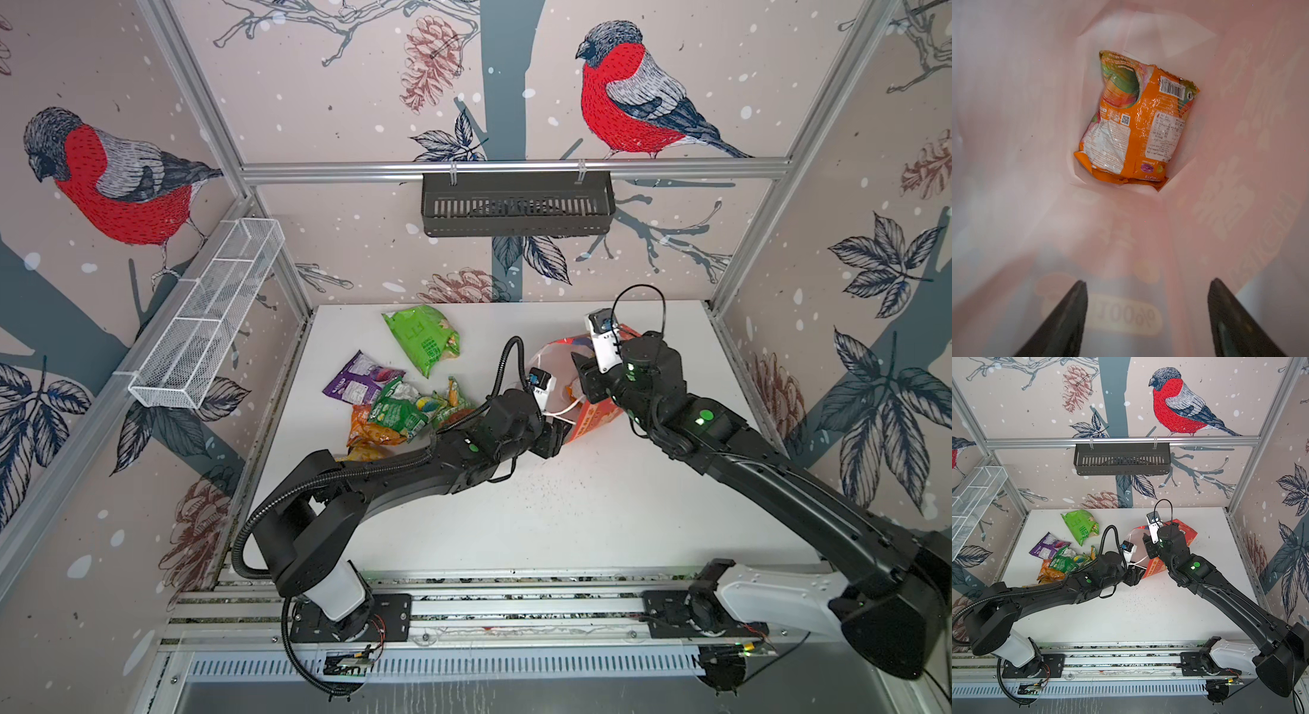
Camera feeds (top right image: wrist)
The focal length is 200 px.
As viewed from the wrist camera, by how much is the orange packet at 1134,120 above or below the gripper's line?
up 2.9 centimeters
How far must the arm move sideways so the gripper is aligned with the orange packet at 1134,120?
left 1.4 centimeters
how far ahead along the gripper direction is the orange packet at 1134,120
about 20.4 centimeters
